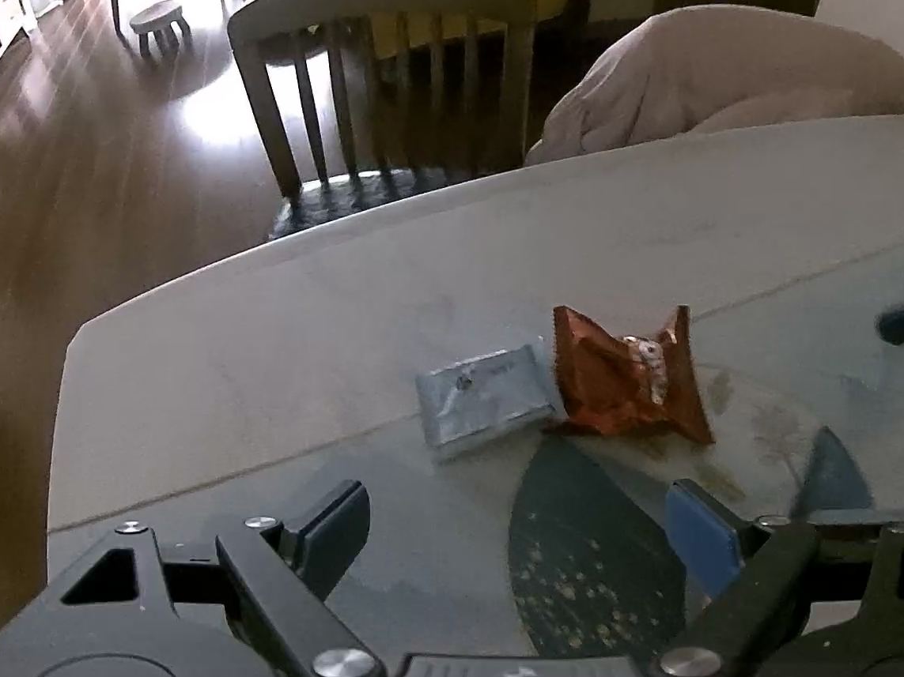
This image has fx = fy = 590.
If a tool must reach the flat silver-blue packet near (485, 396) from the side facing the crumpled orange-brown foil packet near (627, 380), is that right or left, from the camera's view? right
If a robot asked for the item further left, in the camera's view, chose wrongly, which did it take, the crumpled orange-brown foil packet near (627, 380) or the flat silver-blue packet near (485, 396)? the crumpled orange-brown foil packet
